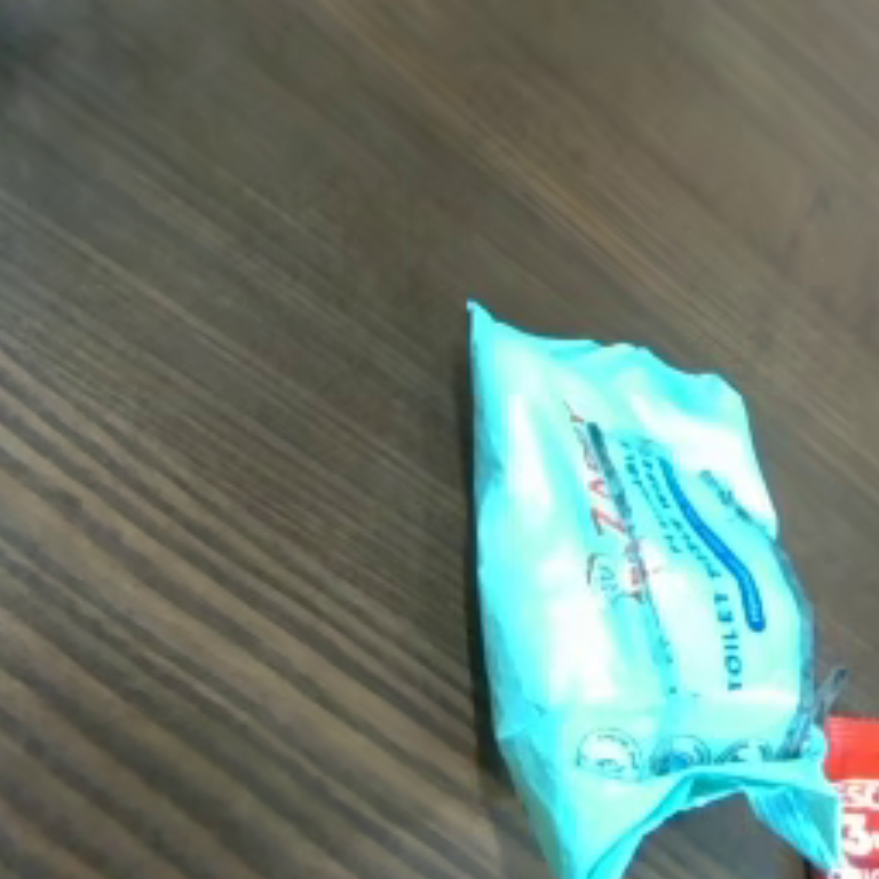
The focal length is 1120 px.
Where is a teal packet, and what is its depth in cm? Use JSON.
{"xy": [660, 702], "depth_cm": 20.0}
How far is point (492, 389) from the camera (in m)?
0.23
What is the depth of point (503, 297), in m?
0.28
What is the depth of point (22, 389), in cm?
20.1
